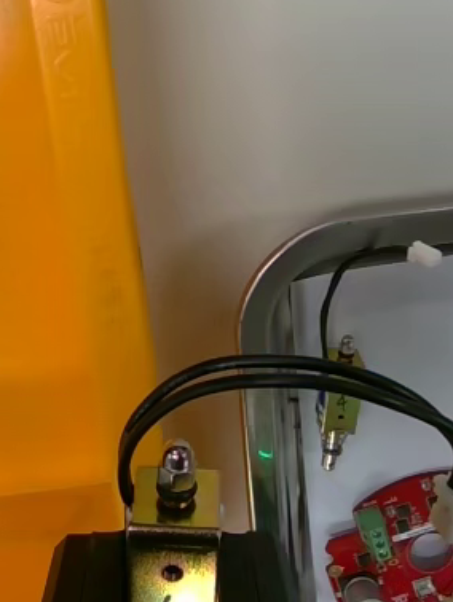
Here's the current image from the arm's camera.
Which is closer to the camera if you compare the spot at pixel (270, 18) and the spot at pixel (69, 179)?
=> spot at pixel (69, 179)
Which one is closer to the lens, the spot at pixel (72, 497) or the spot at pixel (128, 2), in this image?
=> spot at pixel (128, 2)
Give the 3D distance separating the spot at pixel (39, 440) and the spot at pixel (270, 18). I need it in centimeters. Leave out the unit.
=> 18.0
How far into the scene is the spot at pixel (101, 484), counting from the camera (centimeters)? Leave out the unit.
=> 26.0
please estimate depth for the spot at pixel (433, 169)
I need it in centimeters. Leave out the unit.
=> 22.9
